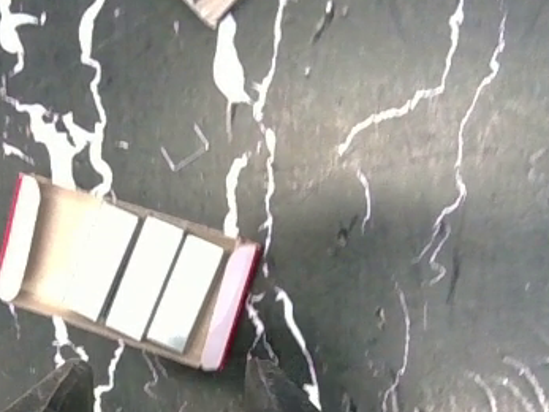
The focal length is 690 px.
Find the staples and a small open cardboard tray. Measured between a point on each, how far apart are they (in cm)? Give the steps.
Staples: at (154, 284), depth: about 20.5 cm
Small open cardboard tray: at (22, 247), depth: about 20.9 cm
Difference across the image: about 4.2 cm
Depth difference = 20.9 - 20.5 = 0.4 cm
Distance = sqrt(difference across the image^2 + depth difference^2) = sqrt(4.2^2 + 0.4^2) = 4.2 cm
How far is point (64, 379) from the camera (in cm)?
12.8
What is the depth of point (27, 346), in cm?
22.4
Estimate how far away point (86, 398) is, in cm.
14.1
